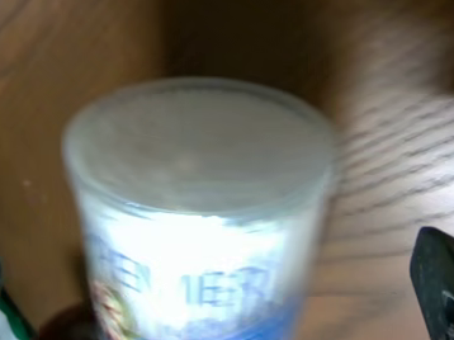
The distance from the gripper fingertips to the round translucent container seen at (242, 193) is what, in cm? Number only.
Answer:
2.0
